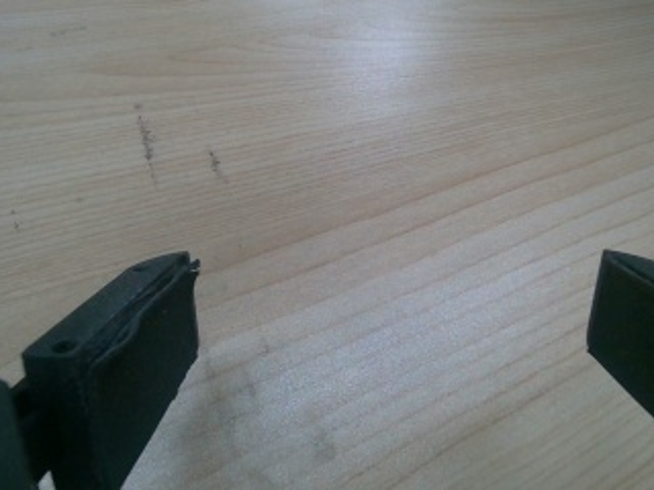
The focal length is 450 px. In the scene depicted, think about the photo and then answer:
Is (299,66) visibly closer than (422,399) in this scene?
No

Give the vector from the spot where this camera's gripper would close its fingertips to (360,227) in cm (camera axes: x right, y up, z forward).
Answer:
(-0.2, 1.3, 3.7)

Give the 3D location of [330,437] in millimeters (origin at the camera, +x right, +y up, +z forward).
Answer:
(1, -50, 114)

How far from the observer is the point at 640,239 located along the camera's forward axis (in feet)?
0.520

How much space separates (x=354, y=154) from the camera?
0.168m

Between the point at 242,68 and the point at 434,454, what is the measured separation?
163mm

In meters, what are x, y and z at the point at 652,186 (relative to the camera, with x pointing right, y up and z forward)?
(0.132, 0.024, 0.173)

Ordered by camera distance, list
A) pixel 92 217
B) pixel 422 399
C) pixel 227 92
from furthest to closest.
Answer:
pixel 227 92, pixel 92 217, pixel 422 399

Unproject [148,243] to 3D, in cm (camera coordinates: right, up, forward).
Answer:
(-5.5, 0.0, 13.9)

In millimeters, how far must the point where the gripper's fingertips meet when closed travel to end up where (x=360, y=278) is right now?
27

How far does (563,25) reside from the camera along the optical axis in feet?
0.761

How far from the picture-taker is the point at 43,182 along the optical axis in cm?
14.9

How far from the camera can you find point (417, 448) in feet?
0.375

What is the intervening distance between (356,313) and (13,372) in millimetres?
92

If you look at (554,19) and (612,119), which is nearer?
(612,119)

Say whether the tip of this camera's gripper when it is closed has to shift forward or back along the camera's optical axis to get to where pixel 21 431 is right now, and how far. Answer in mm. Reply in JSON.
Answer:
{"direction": "back", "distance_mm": 58}

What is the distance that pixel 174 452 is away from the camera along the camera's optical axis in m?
0.109

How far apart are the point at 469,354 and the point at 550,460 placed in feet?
0.111

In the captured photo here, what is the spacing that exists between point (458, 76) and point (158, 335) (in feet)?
0.584

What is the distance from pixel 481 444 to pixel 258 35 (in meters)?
0.186

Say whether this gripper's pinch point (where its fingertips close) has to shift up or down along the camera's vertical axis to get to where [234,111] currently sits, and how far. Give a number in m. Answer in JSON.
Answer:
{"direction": "up", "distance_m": 0.060}

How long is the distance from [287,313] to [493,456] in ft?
0.224

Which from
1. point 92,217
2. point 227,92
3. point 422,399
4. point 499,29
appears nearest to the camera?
point 422,399

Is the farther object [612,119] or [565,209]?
[612,119]

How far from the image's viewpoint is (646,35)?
235mm

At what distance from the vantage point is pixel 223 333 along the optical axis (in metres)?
0.126

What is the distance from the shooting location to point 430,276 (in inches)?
5.61
